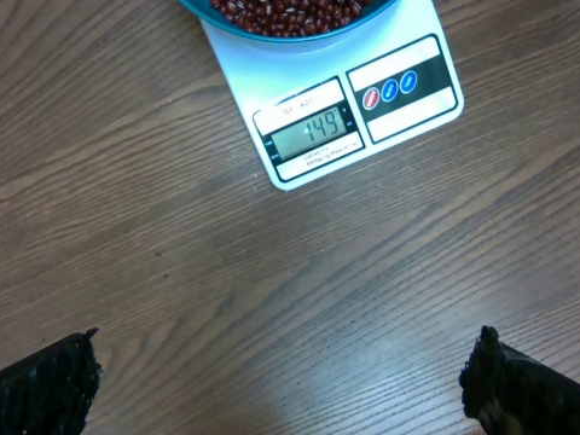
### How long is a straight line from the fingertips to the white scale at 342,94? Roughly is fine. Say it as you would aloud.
Two hundred twenty-seven millimetres

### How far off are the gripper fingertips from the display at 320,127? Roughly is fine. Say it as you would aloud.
Two hundred nineteen millimetres

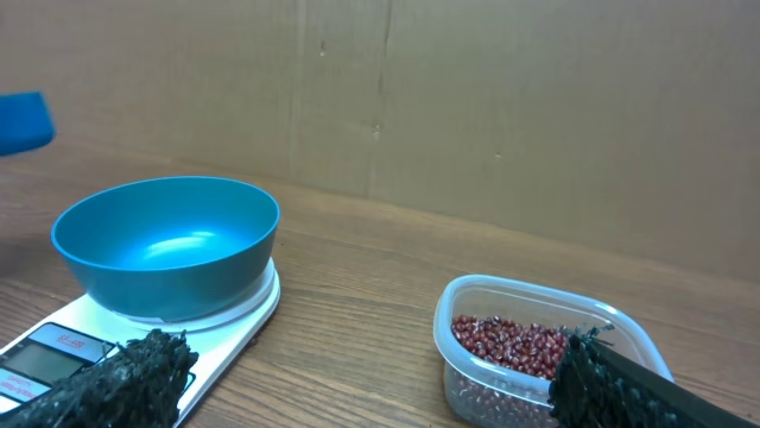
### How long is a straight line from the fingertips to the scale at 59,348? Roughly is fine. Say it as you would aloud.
Three hundred nine millimetres

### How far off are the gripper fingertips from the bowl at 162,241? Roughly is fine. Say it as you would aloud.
Three hundred fifty-six millimetres

